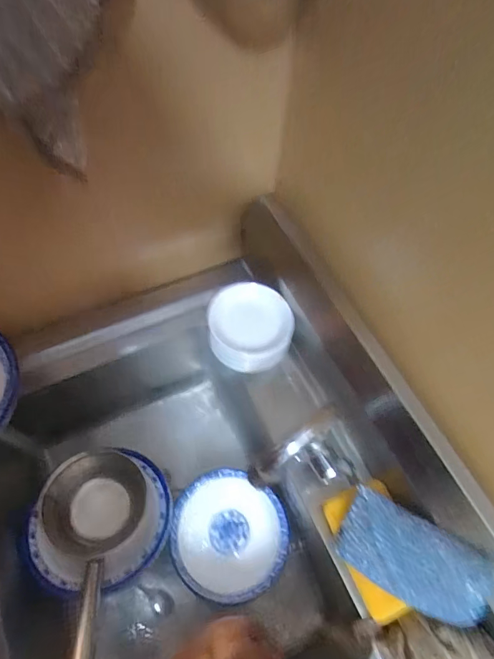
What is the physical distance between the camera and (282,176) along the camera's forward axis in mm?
613

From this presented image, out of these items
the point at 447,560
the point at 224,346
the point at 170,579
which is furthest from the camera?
the point at 170,579

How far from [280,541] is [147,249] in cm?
43.2

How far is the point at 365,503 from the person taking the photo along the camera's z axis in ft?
1.26

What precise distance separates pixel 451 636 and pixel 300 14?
0.54m

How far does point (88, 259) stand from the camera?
510mm

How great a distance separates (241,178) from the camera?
0.48 meters

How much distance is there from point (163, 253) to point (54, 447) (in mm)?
346

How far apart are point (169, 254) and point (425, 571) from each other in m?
0.46

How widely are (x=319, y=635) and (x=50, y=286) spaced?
0.56 metres

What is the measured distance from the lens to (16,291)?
49.6 cm

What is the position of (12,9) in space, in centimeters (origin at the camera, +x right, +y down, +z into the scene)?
(-12.8, -17.5, 21.4)

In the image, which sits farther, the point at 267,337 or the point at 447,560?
the point at 267,337

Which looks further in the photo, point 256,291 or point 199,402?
point 199,402

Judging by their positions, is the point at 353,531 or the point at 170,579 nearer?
the point at 353,531

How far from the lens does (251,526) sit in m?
0.57

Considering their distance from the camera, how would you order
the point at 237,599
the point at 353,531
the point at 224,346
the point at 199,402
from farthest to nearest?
the point at 199,402 > the point at 237,599 > the point at 224,346 > the point at 353,531

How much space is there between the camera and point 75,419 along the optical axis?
596 millimetres

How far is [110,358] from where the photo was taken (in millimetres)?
497

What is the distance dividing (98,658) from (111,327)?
405 mm

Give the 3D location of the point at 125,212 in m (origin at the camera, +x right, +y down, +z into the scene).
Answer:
(-0.148, -0.142, 0.474)

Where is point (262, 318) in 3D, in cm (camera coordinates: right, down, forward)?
(1.9, -1.3, 45.7)

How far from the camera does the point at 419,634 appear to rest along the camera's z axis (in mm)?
336
